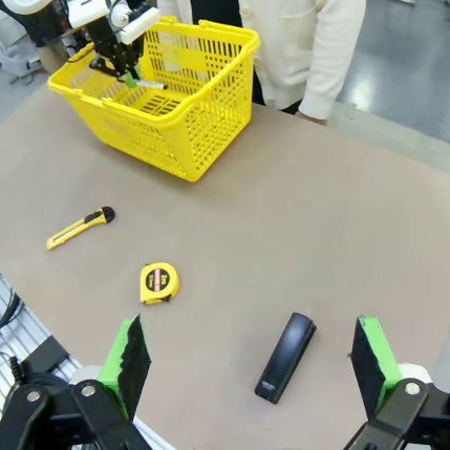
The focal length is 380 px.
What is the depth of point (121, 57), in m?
0.604
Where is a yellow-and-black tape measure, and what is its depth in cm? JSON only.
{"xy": [158, 281], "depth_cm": 54.8}
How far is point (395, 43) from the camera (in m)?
2.423
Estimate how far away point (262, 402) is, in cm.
44.6
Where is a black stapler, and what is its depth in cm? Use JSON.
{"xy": [285, 356], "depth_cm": 43.3}
